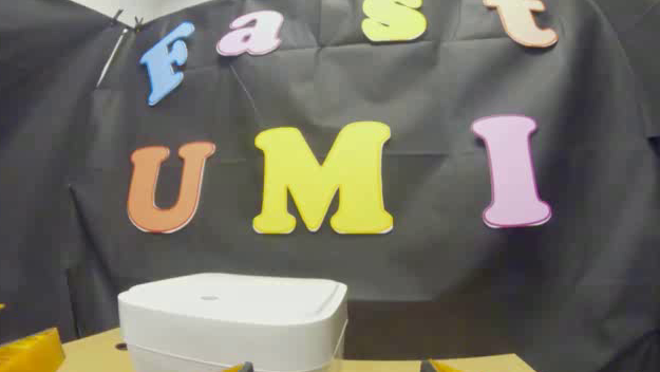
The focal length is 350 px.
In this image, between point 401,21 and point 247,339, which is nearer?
point 247,339

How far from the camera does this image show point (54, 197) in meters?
0.91

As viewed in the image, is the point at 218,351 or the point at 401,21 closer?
the point at 218,351

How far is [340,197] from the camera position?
0.81 metres

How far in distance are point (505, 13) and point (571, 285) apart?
85.1cm

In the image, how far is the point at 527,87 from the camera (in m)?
0.71

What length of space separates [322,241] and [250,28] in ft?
2.78

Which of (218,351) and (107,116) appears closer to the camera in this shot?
(218,351)

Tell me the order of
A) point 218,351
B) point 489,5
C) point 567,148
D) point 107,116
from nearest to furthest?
point 218,351 < point 567,148 < point 489,5 < point 107,116

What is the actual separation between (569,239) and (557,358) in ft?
1.10

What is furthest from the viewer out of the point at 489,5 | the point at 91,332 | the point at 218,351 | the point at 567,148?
the point at 91,332

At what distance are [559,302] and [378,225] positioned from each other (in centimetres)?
49.2

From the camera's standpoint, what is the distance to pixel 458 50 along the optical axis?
0.81 meters

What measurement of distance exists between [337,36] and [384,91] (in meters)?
0.27

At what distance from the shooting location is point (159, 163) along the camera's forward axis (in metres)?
0.96

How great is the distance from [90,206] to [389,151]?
1005 mm

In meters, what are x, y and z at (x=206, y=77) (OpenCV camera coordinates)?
(-0.407, -0.414, 1.010)

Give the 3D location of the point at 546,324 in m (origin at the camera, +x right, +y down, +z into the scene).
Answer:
(0.514, 0.358, 0.608)

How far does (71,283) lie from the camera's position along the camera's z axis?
92.4 cm

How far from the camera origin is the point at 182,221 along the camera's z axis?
895mm

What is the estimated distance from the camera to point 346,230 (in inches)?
31.00

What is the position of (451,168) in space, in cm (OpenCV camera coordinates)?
(28.4, -5.1, 75.1)

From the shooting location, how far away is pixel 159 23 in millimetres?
1174
